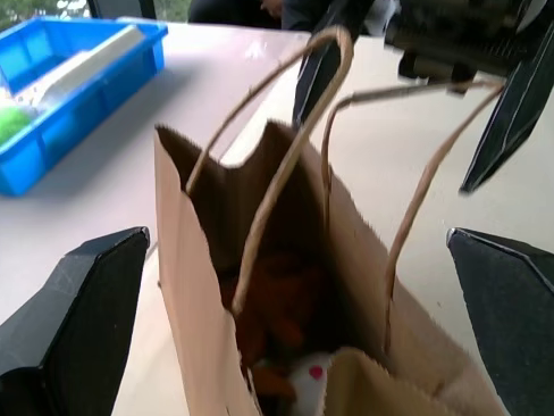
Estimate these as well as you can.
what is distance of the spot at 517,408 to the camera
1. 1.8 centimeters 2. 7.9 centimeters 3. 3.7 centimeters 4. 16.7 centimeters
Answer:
2
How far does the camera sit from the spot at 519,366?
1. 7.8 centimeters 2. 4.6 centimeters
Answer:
1
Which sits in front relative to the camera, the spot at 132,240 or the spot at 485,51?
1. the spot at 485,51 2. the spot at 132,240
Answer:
2
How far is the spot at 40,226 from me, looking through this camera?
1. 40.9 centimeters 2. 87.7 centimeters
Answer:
1
